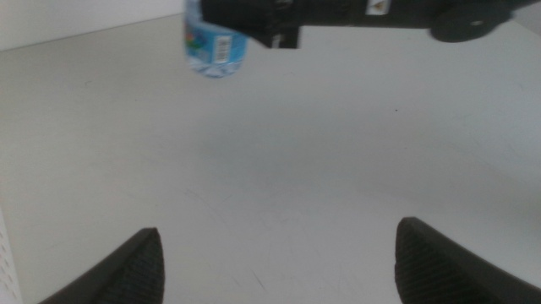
lateral correction for the held bottle located at (213, 42): Left 56 millimetres.
fingertip approach distance the held bottle located at (213, 42): 262 millimetres.
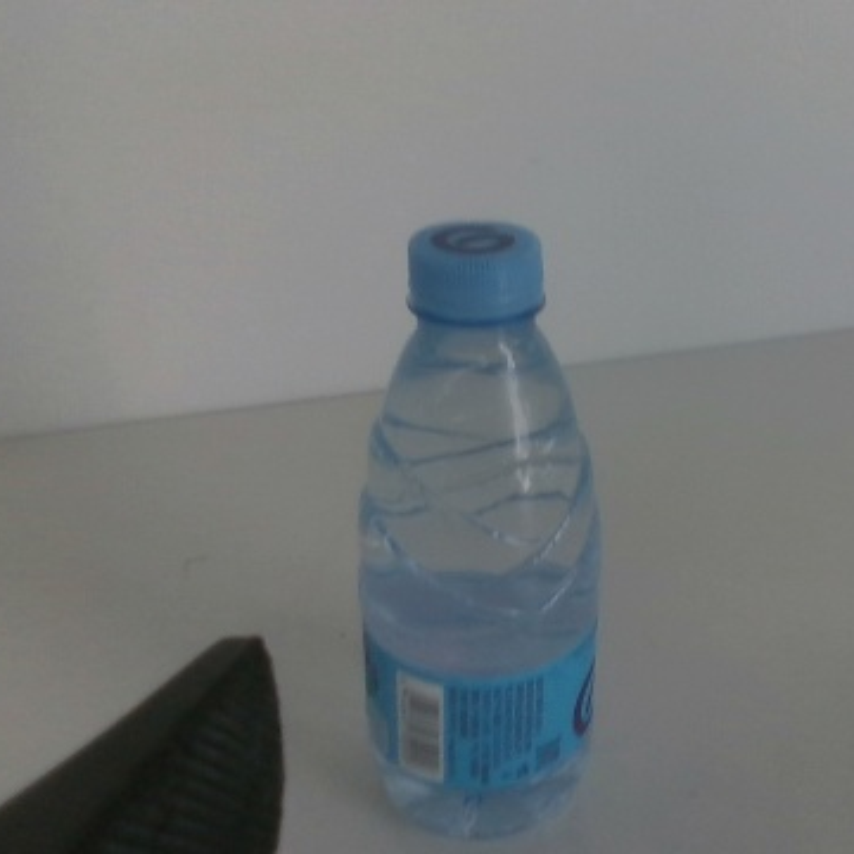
lateral correction for the bottle located at (478, 546): Left 29 millimetres.
fingertip approach distance the bottle located at (478, 546): 143 millimetres.
